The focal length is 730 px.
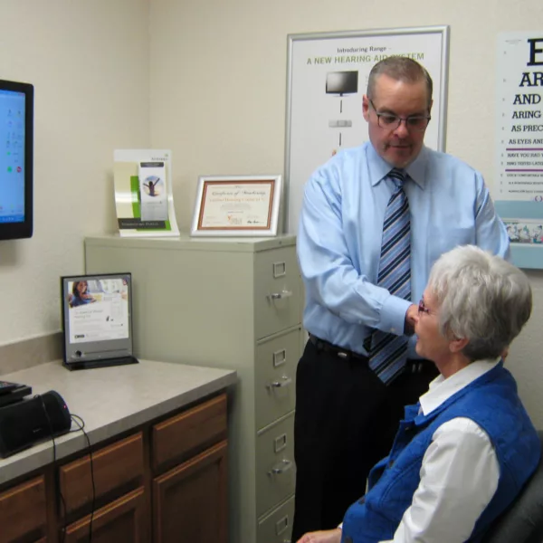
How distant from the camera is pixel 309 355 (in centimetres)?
211

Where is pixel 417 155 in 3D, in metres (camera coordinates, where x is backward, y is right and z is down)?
(-2.04, 0.41, -0.33)

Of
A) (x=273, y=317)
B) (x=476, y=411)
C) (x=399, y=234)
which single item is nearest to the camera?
(x=476, y=411)

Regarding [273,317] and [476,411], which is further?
[273,317]

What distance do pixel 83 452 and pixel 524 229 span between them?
1594 mm

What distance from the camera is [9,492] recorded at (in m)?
1.61

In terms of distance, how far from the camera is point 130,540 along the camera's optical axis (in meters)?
2.03

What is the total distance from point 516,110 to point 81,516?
1856 millimetres

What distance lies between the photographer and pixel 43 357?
2408 millimetres

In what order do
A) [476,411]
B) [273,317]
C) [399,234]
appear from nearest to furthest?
[476,411], [399,234], [273,317]

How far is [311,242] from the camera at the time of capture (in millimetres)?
1981

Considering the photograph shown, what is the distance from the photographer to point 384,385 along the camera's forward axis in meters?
1.95

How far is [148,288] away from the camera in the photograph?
2.54 meters

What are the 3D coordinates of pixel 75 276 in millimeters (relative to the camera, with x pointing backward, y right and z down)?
(-2381, -643, 16)

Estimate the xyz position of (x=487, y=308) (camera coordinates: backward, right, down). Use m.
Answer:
(-1.36, 0.41, 0.07)

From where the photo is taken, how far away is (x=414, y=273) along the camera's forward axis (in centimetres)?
198

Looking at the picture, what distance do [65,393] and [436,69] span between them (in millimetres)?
1646

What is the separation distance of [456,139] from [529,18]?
0.45 metres

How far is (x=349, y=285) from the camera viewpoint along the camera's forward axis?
6.06ft

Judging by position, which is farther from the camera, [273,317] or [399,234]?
[273,317]

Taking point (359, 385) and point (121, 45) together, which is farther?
point (121, 45)

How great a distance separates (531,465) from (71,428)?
1067mm

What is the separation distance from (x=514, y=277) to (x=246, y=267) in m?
1.14
